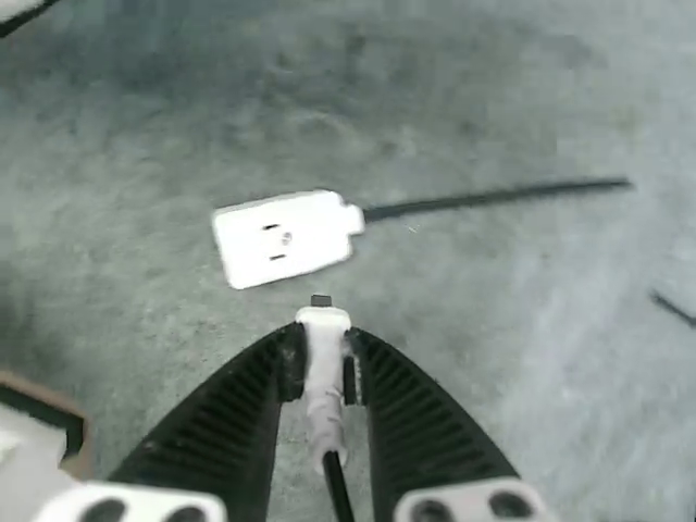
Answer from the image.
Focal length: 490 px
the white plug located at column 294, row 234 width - 1.2 in
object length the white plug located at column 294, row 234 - 2.4 in
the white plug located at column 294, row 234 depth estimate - 7.2 in
